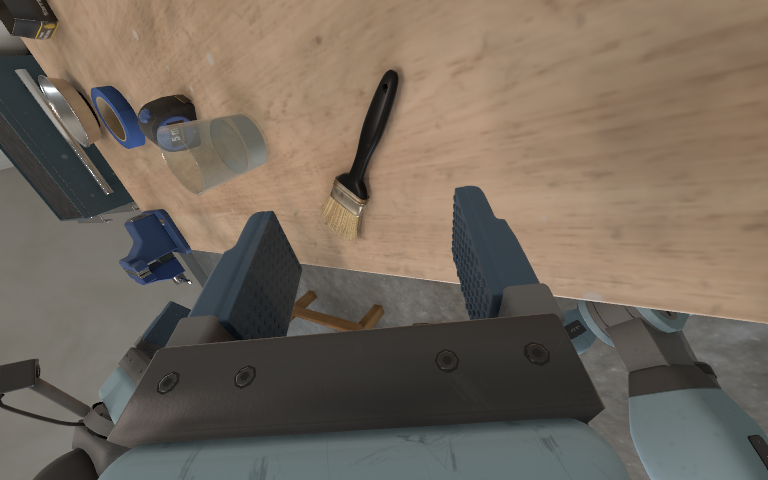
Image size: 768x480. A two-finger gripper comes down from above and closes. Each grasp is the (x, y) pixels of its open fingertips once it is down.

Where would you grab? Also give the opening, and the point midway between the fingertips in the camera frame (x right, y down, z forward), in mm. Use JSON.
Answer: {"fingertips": [[331, 176], [376, 207]], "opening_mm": 67, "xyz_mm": [-35, -56, 336]}

